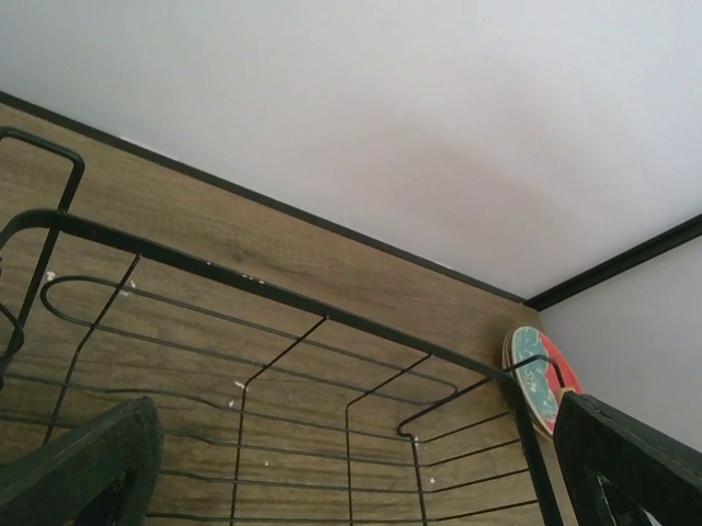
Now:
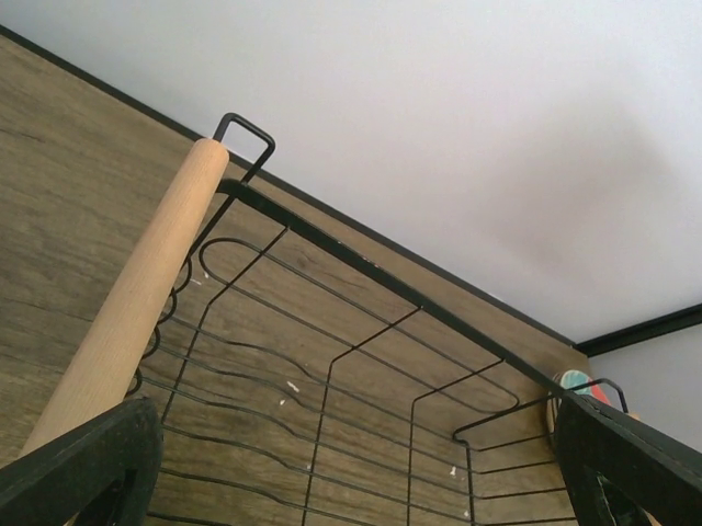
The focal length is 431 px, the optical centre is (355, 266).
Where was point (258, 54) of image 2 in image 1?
[157, 42]
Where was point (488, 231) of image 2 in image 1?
[426, 202]
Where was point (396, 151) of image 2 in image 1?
[322, 132]
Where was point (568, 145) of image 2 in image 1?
[491, 108]
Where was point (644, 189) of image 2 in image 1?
[568, 144]
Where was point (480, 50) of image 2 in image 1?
[391, 20]
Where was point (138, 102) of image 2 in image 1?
[31, 105]
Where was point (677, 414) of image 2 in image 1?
[620, 353]
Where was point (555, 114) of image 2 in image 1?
[474, 79]
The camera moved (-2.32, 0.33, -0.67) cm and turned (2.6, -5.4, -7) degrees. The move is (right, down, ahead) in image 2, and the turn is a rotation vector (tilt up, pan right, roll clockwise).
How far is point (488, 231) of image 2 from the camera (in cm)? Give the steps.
Same point in image 1: (426, 202)
Lens distortion: small
With the camera's turn undone = (426, 202) rotated by (-2.6, 5.4, 7) degrees = (474, 232)
Shift in x = 474 - 488 = -14 px
Pixels from centre = 474 - 355 = 119 px
Depth = (focal length * move right - pixels from centre * move ahead) / shift = (431 * (-2.32) - 119 * (-0.67)) / (-14) = (-999.92 - (-79.73)) / (-14) = -920.19 / (-14) = 65.7 cm
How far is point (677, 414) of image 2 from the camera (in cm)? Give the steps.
Same point in image 1: (620, 353)
Lens distortion: small
With the camera's turn undone = (620, 353) rotated by (-2.6, 5.4, 7) degrees = (668, 417)
Shift in x = 668 - 677 = -9 px, too small to triangulate
Depth by eye ≈ 80.2 cm
